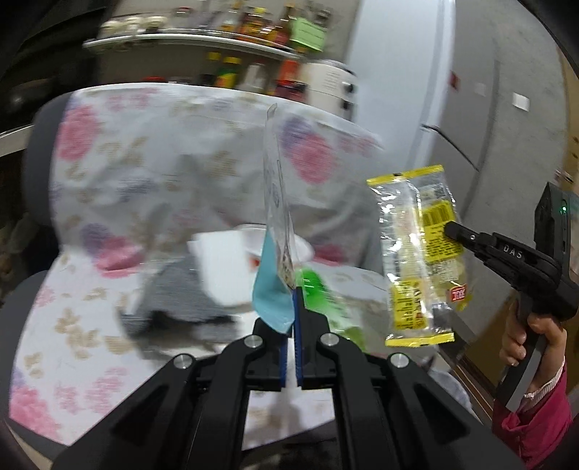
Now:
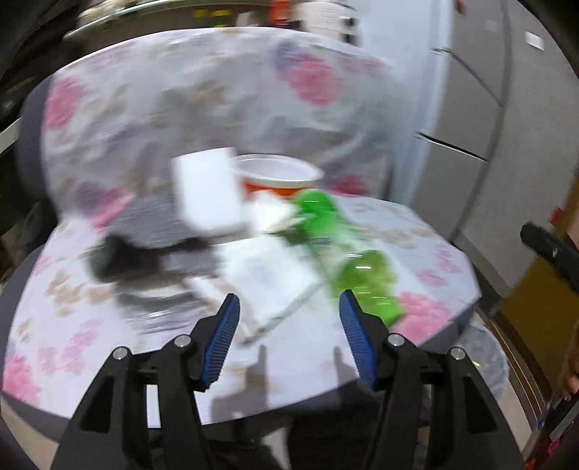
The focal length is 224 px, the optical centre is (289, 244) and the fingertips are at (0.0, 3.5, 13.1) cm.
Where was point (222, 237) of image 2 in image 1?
[234, 308]
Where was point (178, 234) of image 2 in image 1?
[208, 310]
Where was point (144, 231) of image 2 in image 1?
[180, 305]
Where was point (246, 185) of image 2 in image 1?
[253, 262]
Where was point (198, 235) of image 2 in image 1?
[225, 313]
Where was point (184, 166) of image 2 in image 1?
[206, 246]
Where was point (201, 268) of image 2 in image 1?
[227, 337]
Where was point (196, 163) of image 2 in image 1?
[217, 245]
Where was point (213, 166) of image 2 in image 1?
[231, 250]
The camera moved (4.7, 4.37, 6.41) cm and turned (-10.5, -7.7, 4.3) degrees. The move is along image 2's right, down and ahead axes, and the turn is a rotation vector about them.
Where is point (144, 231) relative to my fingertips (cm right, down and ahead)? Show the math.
In image 1: (180, 305)
Lens distortion: too large to triangulate
Depth by eye: about 17.2 cm
Right of the camera: about -13.1 cm
Down from the camera: about -1.1 cm
Offset = (right, down, depth) - fingertips = (-13.1, -1.1, 17.2) - (0.0, 3.5, 13.1) = (-13.1, -4.6, 4.1) cm
Between the fingers? no
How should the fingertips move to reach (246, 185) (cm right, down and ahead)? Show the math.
In image 1: (253, 262)
Lens distortion: small
With the camera's turn undone = (253, 262) rotated by (10.5, 7.7, -4.3) degrees = (283, 222)
Parallax in x = 283 - 246 = 37 px
Pixels from centre = 283 - 289 = -6 px
Depth = (focal length * move right - pixels from centre * move ahead) / parallax = (224 * 4.7 - (-6) * 6.41) / 37 = (1052.8 - (-38.46)) / 37 = 1091.26 / 37 = 29.5 cm
Right of the camera: about -5.8 cm
Down from the camera: about -8.0 cm
Offset = (right, down, depth) - fingertips = (-5.8, -8.0, 29.5) - (0.0, 3.5, 13.1) = (-5.8, -11.5, 16.4) cm
Between the fingers? no
